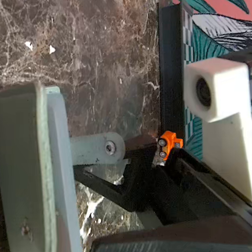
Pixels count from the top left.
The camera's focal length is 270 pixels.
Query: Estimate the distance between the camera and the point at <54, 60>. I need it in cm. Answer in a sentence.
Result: The z-distance from the camera to the point at <54, 60> is 21.1 centimetres.
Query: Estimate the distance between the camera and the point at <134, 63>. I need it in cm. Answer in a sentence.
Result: The z-distance from the camera to the point at <134, 63> is 39.7 centimetres.
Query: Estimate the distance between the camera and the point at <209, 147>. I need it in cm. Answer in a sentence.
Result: The z-distance from the camera to the point at <209, 147> is 21.2 centimetres.
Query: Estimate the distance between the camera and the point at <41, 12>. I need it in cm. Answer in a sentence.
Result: The z-distance from the camera to the point at <41, 12> is 19.6 centimetres.
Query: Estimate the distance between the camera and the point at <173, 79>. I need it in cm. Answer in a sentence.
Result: The z-distance from the camera to the point at <173, 79> is 52.0 centimetres.
